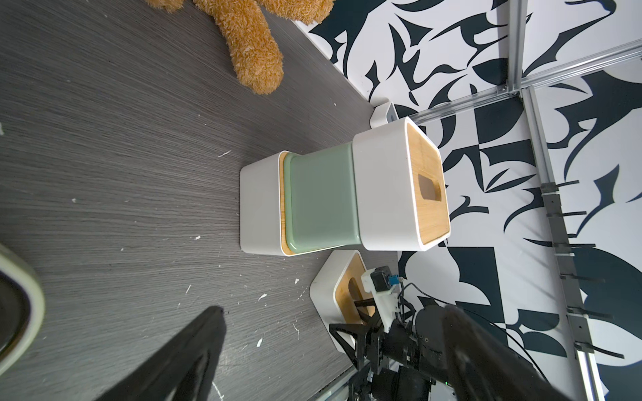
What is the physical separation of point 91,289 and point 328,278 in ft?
1.066

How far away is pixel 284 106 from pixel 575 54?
849 millimetres

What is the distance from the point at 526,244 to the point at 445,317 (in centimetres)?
81.0

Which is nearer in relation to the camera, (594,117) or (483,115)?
(594,117)

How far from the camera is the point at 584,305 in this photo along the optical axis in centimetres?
58.1

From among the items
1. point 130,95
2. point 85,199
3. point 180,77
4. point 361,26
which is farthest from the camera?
point 361,26

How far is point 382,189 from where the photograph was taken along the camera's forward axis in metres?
0.222

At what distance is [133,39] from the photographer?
0.259 meters

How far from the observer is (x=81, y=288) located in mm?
204

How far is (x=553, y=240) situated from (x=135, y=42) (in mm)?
978

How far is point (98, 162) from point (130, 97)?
7.7cm

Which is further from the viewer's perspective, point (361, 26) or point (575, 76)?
point (575, 76)

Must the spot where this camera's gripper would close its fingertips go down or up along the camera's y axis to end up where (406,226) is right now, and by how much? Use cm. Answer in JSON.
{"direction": "up", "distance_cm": 2.2}

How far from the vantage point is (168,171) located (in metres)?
0.271

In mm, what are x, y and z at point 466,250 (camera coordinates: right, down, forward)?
(475, 184, 765)

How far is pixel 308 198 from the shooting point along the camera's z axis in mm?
274

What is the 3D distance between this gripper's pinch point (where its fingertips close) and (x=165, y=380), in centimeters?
5.6

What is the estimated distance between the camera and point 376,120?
76.8cm

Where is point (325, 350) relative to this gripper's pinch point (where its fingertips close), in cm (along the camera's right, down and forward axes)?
(-0.3, 24.9, 35.9)

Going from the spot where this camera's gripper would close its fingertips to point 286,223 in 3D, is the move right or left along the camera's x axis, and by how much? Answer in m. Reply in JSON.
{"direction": "left", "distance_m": 0.051}

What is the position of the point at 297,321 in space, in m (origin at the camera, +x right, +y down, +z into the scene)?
(-0.054, 0.217, 0.403)

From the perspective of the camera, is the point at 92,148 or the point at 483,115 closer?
the point at 92,148

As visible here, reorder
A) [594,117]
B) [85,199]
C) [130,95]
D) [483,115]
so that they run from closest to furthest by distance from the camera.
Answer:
1. [85,199]
2. [130,95]
3. [594,117]
4. [483,115]

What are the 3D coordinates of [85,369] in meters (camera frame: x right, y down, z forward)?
(-0.215, 0.147, 0.200)

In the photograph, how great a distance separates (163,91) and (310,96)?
0.307 m

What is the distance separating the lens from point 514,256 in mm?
689

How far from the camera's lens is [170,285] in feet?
0.847
